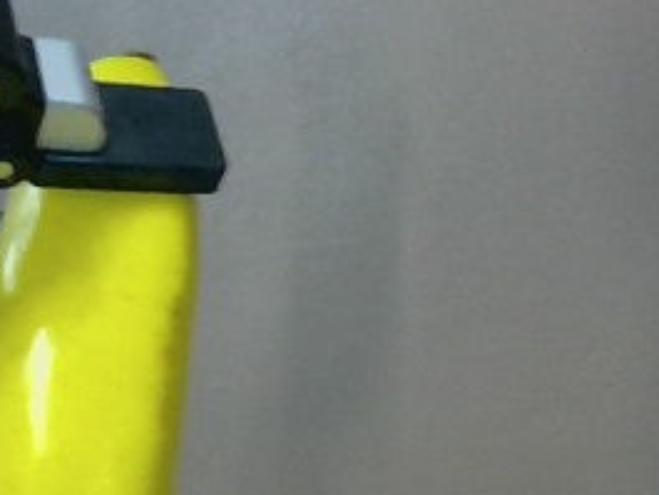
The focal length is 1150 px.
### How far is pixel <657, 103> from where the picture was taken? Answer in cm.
Somewhere near 33.0 cm.

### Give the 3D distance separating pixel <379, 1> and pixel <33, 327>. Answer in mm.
Close to 231 mm.

